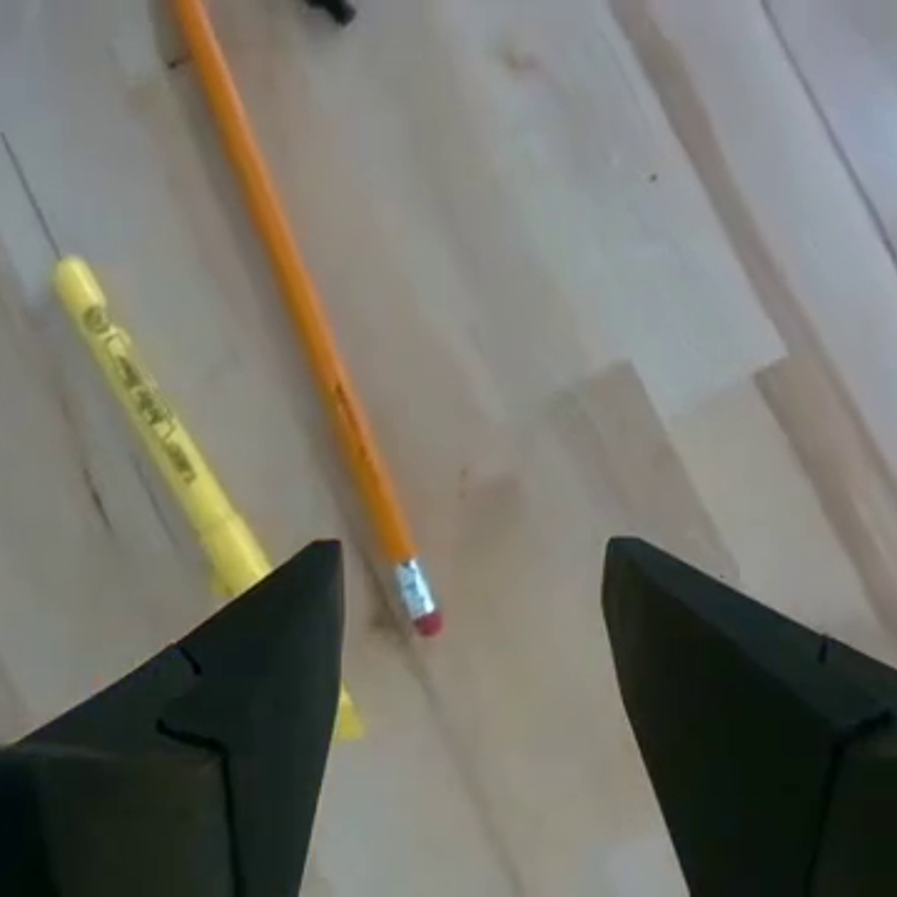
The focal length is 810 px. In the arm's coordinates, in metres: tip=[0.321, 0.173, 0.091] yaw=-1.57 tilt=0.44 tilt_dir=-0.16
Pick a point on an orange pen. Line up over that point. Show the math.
Orange pen: at (379, 497)
Spot straight below the gripper: (430, 544)
Gap right in the image: about -0.014 m
Gap up in the image: about 0.012 m
Image right, in the arm's axes = (cos(yaw), sin(yaw)) = (cos(-1.57), sin(-1.57)) = (0.001, -1.000)
Image up, in the arm's axes = (-sin(yaw), cos(yaw)) = (1.000, 0.001)
Move = gap right * image right + gap up * image up = -0.014 * (0.001, -1.000) + 0.012 * (1.000, 0.001) = (0.012, 0.014) m
Goal = tip + move = (0.321, 0.173) + (0.012, 0.014) = (0.333, 0.187) m
Distance to move = sqrt(0.012^2 + 0.014^2) = 0.018 m
Lined up before moving (within 0.02 m)? 0.018 < 0.02, so yes
